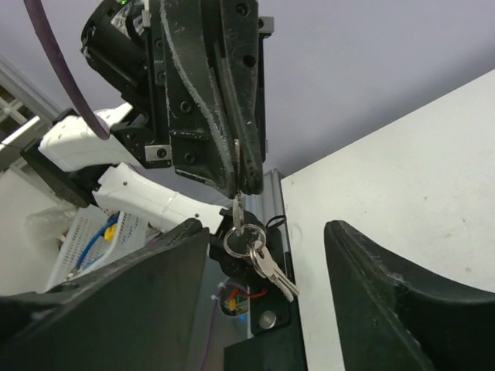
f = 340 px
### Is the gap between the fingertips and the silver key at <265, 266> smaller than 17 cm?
nope

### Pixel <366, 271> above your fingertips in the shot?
nope

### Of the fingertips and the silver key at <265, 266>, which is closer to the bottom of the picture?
the silver key at <265, 266>

